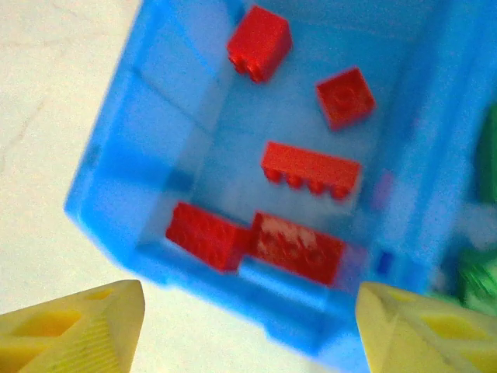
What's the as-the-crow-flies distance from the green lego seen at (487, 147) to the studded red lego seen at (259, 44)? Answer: Somewhere around 16.6 cm.
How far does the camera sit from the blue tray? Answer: I'd estimate 21.2 cm.
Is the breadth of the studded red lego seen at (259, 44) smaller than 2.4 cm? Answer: No.
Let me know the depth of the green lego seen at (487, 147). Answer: About 19.4 cm.
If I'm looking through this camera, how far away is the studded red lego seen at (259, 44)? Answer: 21.9 cm from the camera.
